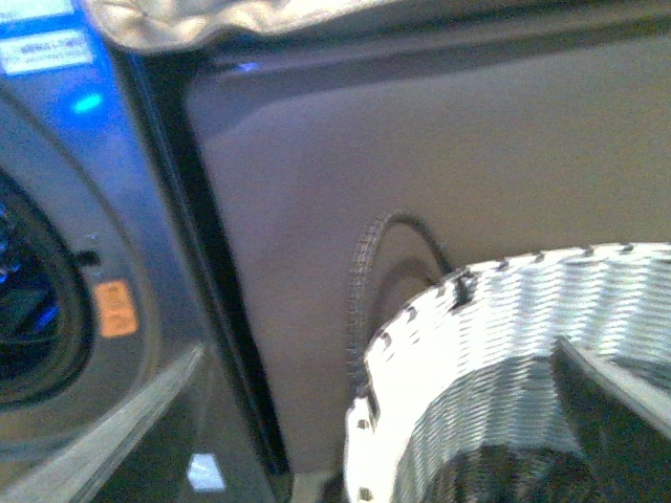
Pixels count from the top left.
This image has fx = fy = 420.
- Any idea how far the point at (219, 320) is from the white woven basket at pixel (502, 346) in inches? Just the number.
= 10.7
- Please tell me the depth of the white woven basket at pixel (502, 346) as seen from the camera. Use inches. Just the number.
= 15.3
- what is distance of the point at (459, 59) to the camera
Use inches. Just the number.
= 11.5
